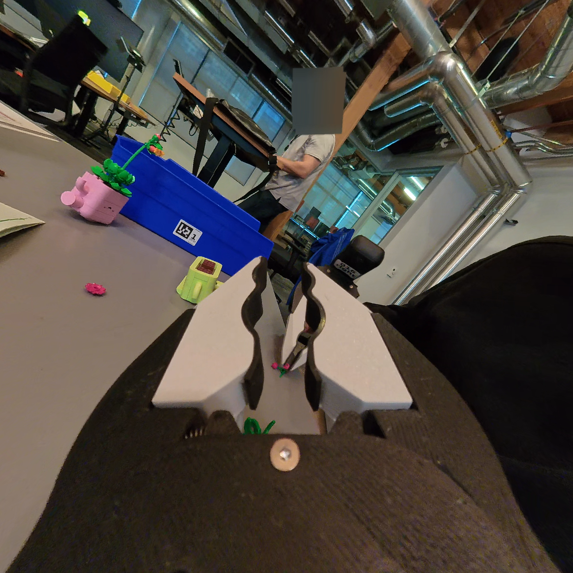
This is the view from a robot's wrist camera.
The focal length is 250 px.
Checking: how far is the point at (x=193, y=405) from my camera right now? 6.3 centimetres
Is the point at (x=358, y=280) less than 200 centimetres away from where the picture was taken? no
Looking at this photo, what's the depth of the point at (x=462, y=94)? 204.8 centimetres
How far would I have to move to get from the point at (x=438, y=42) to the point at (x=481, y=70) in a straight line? 61.5 centimetres
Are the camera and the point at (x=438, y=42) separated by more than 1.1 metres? yes
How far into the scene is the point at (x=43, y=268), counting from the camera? 21.0 centimetres
